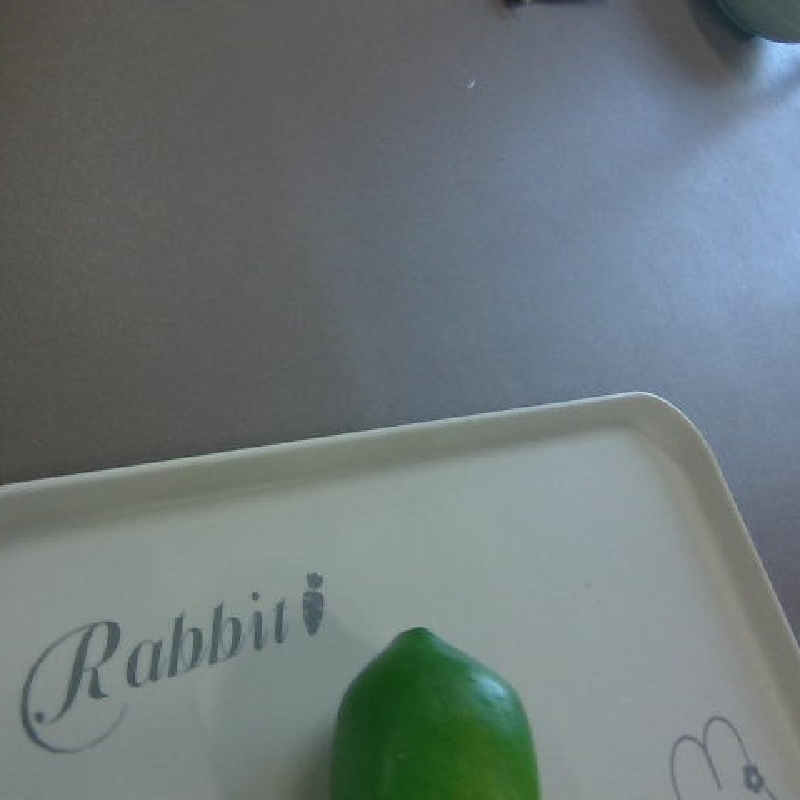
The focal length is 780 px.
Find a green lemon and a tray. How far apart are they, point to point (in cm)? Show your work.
Green lemon: at (430, 725), depth ≈ 18.4 cm
Tray: at (135, 632), depth ≈ 19.8 cm
Difference across the image ≈ 7.5 cm
Depth difference = 19.8 - 18.4 = 1.4 cm
Distance = sqrt(difference across the image^2 + depth difference^2) = sqrt(7.5^2 + 1.4^2) = 7.6 cm
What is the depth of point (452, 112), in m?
0.35
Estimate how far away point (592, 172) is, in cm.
39.1
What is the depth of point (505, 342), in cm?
31.0
